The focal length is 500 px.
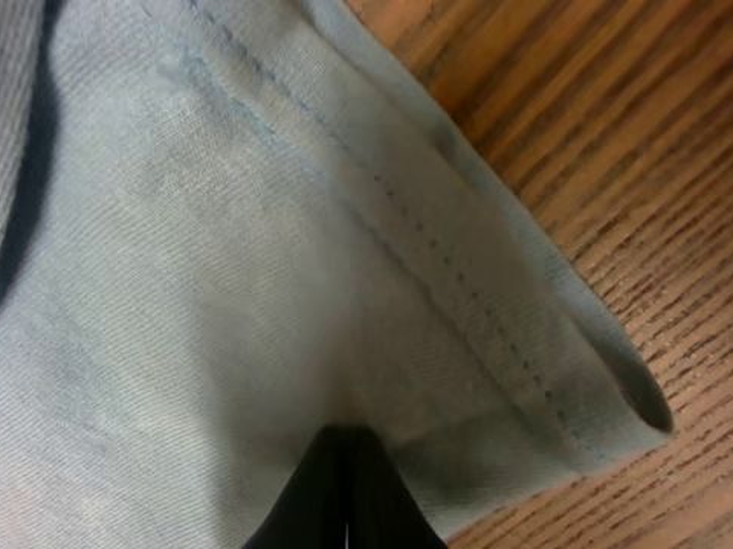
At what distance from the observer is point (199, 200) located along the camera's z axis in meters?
0.08

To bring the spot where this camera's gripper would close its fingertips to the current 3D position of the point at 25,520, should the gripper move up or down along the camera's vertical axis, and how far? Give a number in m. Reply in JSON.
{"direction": "down", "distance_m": 0.022}

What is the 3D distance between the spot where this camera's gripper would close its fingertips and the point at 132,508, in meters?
0.05

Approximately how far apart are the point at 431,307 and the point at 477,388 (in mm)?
17

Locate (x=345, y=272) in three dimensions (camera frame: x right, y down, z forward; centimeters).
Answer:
(-0.4, 0.0, 8.3)

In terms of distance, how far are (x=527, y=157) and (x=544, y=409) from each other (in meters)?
0.04

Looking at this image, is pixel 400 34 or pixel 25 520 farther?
pixel 25 520

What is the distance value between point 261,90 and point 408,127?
0.02m

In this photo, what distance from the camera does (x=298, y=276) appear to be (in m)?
0.08

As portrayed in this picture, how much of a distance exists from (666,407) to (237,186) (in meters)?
0.08

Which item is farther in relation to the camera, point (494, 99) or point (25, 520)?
point (25, 520)

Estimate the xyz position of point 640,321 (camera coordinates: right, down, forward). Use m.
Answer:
(0.045, 0.008, 0.084)

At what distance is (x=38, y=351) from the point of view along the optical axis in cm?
9.4

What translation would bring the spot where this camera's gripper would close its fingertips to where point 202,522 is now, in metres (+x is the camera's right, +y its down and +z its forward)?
(-0.031, 0.019, 0.010)

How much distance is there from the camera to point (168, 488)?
0.10 meters

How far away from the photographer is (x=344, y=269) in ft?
0.27

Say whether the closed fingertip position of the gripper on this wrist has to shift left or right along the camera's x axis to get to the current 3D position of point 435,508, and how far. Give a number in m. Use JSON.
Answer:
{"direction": "right", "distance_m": 0.018}

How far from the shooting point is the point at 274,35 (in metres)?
0.07

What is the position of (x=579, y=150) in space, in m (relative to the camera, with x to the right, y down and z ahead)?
(0.032, -0.019, 0.076)

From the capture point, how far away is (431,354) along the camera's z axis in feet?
0.28

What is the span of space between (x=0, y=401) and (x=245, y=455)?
0.05 metres

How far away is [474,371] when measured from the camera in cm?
8.7

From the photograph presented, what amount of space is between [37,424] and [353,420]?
0.220 ft

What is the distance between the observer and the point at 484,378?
8.7 centimetres

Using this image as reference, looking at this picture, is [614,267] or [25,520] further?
[25,520]
